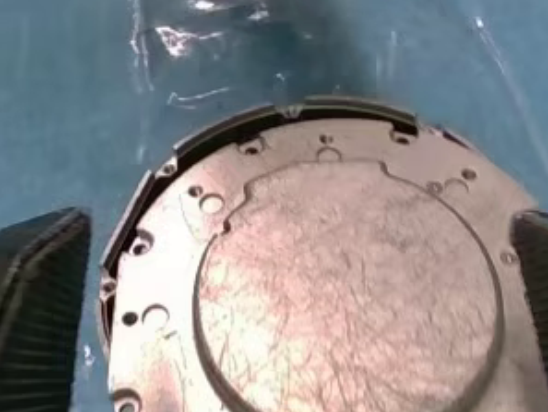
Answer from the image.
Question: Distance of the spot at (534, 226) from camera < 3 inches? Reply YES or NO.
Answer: NO

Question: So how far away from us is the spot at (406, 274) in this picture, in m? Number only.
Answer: 0.127

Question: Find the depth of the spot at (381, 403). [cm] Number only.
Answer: 11.6

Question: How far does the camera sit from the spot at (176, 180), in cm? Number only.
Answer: 15.5

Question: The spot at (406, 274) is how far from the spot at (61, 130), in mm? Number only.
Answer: 137

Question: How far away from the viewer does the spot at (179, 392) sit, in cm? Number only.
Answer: 12.5

